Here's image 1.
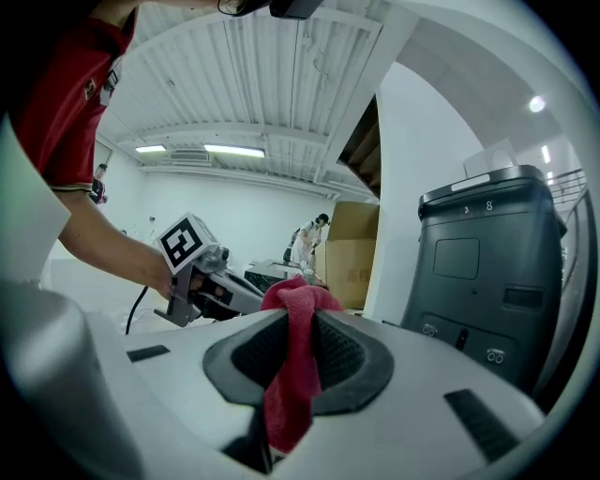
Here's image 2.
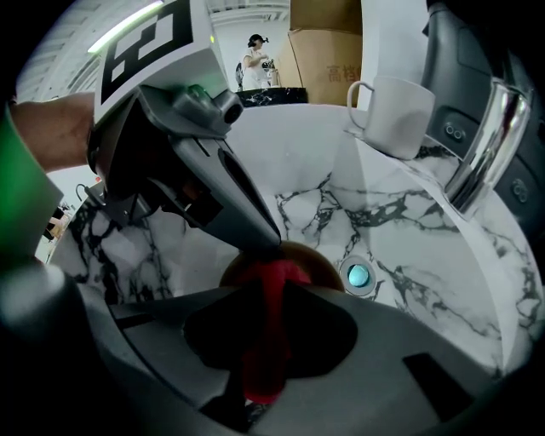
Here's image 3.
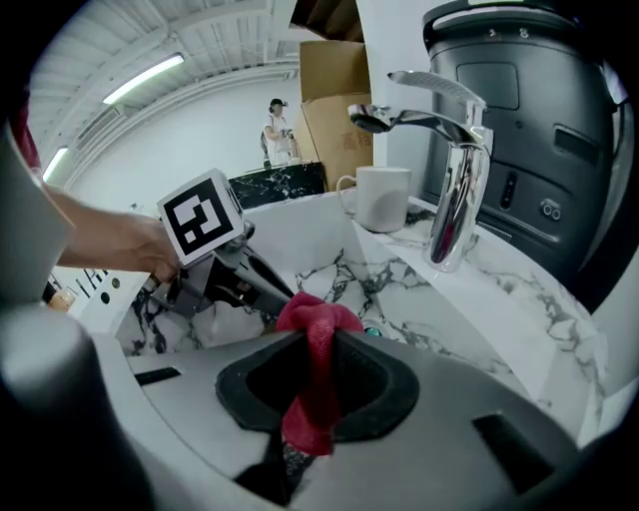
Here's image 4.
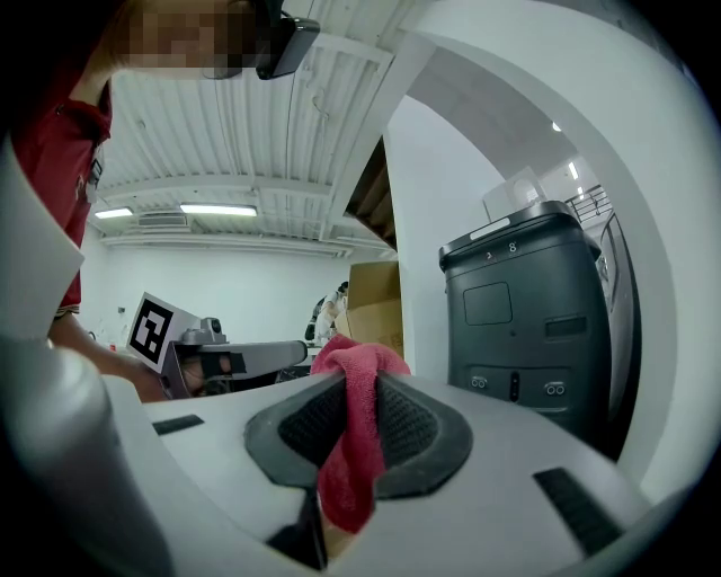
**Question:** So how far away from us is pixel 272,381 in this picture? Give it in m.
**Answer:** Approx. 0.16 meters.

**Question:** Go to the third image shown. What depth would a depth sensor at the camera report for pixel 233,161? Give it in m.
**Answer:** Approx. 2.18 meters.

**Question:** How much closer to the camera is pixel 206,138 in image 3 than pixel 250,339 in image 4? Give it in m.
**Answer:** 0.76 meters.

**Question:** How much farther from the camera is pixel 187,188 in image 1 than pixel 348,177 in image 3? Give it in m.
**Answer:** 2.78 meters.

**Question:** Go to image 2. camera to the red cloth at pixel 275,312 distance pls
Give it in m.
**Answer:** Approx. 0.09 meters.

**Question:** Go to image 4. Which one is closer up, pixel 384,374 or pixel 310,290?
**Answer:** Pixel 384,374.

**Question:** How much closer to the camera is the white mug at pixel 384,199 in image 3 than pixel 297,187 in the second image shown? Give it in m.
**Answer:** 0.08 meters.

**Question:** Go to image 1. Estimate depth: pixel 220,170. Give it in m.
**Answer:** Approx. 2.87 meters.

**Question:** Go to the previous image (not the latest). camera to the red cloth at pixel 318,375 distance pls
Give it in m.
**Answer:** Approx. 0.09 meters.

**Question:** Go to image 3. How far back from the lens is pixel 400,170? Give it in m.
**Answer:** Approx. 0.17 meters.

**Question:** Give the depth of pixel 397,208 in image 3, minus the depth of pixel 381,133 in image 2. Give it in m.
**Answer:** 0.09 meters.

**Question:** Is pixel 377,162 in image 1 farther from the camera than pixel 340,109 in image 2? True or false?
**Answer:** True.

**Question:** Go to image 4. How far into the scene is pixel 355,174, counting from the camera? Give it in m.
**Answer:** Approx. 1.73 meters.

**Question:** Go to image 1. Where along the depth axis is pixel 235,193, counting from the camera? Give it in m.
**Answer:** Approx. 3.20 meters.

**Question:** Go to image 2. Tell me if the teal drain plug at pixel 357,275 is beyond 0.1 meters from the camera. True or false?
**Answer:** True.

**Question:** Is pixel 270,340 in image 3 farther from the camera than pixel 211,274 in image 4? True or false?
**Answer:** False.

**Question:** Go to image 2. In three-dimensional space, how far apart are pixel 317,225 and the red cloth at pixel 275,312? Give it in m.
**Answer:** Approx. 0.17 meters.

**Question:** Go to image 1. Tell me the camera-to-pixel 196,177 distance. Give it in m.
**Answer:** Approx. 3.07 meters.

